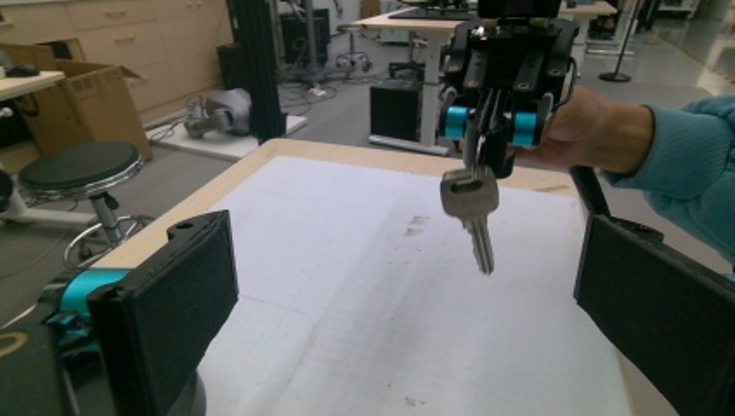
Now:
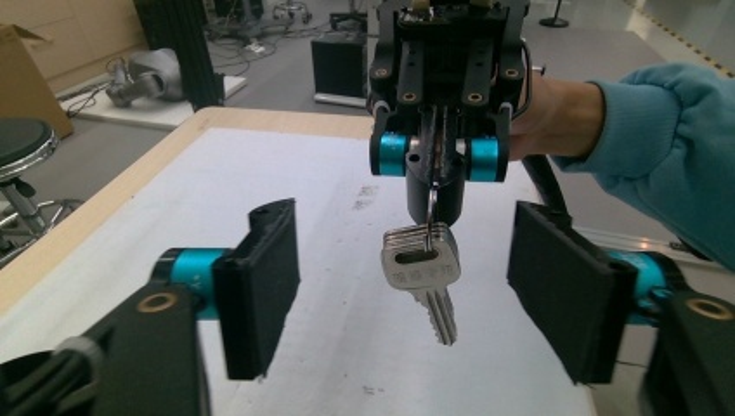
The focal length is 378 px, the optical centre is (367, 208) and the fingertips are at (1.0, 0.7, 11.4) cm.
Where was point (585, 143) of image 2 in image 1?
[634, 159]
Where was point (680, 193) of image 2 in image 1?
[733, 217]
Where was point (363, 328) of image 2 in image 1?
[408, 344]
